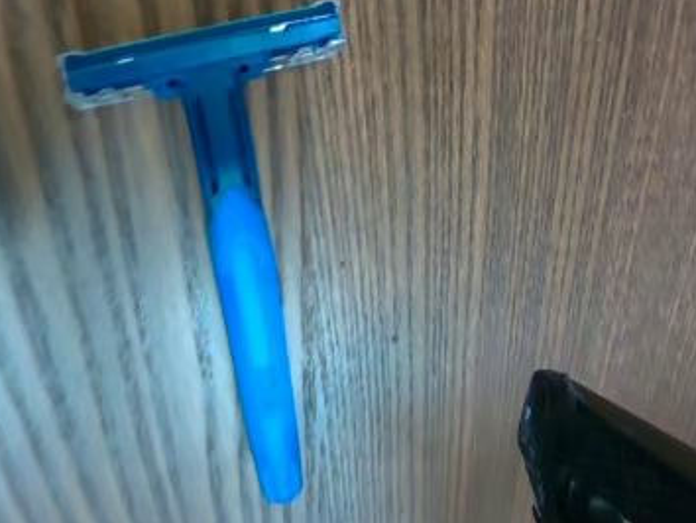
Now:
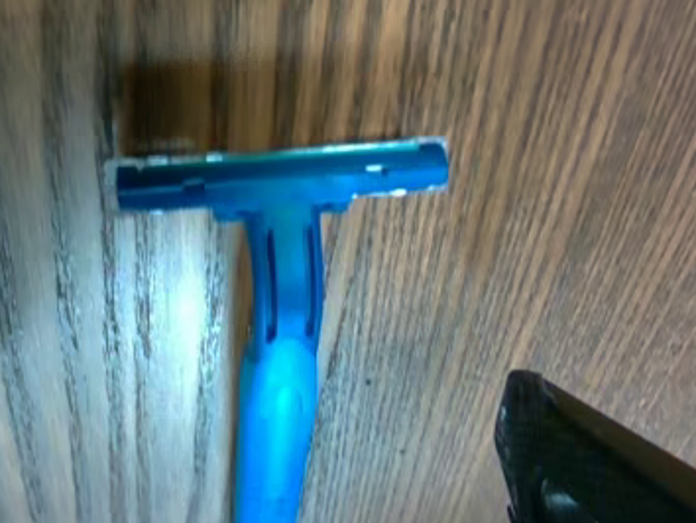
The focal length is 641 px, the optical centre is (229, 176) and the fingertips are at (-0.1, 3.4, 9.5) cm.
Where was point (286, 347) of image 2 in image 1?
[229, 201]
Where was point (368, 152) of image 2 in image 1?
[272, 17]
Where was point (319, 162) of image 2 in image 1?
[230, 29]
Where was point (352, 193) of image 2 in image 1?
[266, 56]
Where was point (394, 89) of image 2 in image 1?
out of view
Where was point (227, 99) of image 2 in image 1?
out of view
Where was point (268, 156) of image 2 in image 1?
[188, 31]
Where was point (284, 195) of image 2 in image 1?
[204, 62]
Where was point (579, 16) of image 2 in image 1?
out of view
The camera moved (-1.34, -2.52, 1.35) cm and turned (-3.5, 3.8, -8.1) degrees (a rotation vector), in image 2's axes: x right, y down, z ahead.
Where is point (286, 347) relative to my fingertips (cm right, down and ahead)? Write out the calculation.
Match in image 1: (229, 201)
Lens distortion: small
Without the rotation = (229, 201) rotated by (3.5, -3.8, 8.1) degrees = (186, 159)
Disparity in y = 159 − 347 = -188 px
Pixels from centre = 159 − 176 = -17 px
Depth = (focal length × move down − pixels from centre × move ahead) ÷ disparity = (641 × (-2.52) − (-17) × 1.35) ÷ (-188) = (-1615.32 − (-22.95)) ÷ (-188) = -1592.37 ÷ (-188) = 8.5 cm
Right of the camera = (x − centre x) × depth ÷ focal length = (286 − 229) × 8.5 ÷ 641 = 0.8 cm
Down from the camera = (y − centre y) × depth ÷ focal length = (347 − 176) × 8.5 ÷ 641 = 2.3 cm
From the fingertips = (right, down, depth) − fingertips = (0.8, 2.3, 8.5) − (-0.1, 3.4, 9.5) = (0.9, -1.1, -1.0) cm
Between the fingers? maybe
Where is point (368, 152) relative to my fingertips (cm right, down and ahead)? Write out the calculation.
Match in image 1: (272, 17)
Lens distortion: small
Without the rotation = (272, 17) rotated by (3.5, -3.8, 8.1) degrees = (255, -20)
Disparity in y = -20 − 152 = -172 px
Pixels from centre = -20 − 176 = -196 px
Depth = (focal length × move down − pixels from centre × move ahead) ÷ disparity = (641 × (-2.52) − (-196) × 1.35) ÷ (-172) = (-1615.32 − (-264.6)) ÷ (-172) = -1350.72 ÷ (-172) = 7.9 cm
Right of the camera = (x − centre x) × depth ÷ focal length = (368 − 229) × 7.9 ÷ 641 = 1.7 cm
Down from the camera = (y − centre y) × depth ÷ focal length = (152 − 176) × 7.9 ÷ 641 = -0.3 cm
From the fingertips = (right, down, depth) − fingertips = (1.7, -0.3, 7.9) − (-0.1, 3.4, 9.5) = (1.8, -3.7, -1.6) cm
Between the fingers? no
